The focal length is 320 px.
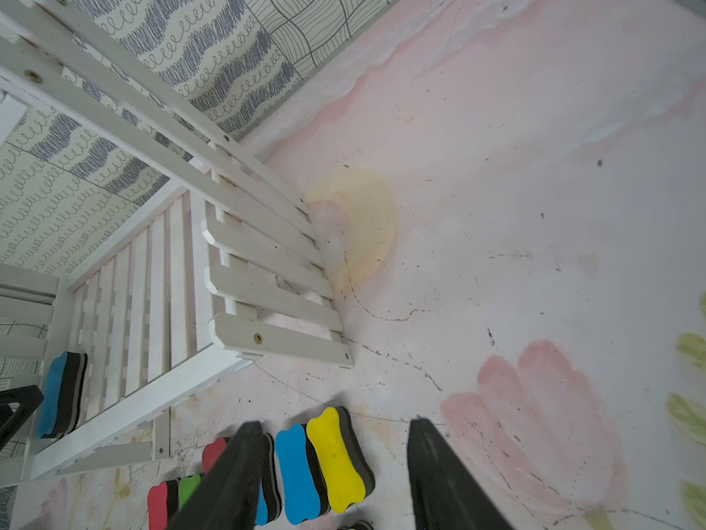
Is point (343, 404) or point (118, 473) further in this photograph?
point (118, 473)

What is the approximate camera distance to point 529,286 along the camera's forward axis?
0.267m

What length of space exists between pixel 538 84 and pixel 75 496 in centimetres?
79.6

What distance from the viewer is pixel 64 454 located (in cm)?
26.2

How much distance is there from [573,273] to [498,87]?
19.2cm

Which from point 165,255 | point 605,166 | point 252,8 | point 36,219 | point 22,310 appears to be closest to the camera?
point 605,166

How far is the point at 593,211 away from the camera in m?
0.261

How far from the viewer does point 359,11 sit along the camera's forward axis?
0.470 metres

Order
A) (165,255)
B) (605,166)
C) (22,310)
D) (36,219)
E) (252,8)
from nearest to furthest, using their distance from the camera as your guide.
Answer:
(605,166), (165,255), (22,310), (252,8), (36,219)

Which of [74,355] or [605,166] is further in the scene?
[74,355]

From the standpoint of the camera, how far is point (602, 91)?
0.284 meters

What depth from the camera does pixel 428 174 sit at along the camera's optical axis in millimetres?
340

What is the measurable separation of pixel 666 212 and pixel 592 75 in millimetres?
133

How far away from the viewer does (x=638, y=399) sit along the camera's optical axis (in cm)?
21.9

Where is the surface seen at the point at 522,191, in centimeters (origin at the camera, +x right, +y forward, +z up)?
(14.9, 29.1, 6.2)

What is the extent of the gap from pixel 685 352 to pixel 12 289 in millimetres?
599

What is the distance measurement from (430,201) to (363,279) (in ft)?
0.332

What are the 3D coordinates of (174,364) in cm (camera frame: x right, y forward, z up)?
(-14.2, 24.1, -7.3)

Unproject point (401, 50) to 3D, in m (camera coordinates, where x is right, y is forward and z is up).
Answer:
(0.062, 0.412, 0.262)

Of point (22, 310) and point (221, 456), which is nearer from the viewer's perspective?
point (221, 456)

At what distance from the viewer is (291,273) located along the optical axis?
287 mm

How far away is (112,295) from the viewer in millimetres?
330

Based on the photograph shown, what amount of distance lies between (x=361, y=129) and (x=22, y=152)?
552mm
